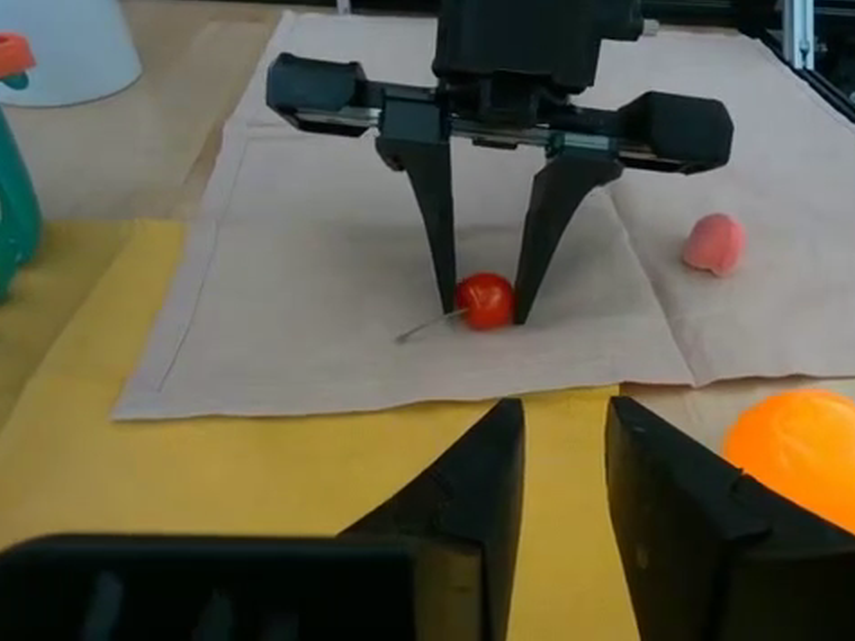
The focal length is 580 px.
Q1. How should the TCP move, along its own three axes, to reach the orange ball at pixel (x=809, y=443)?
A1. 8.2 cm to the right; 4.2 cm down; 6.1 cm forward.

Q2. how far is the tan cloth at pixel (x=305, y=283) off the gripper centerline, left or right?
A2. 10.8 cm to the left.

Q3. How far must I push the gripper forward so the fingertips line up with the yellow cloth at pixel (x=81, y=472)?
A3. 6.8 cm.

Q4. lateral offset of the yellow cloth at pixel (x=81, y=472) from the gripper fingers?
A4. 15.6 cm to the left.

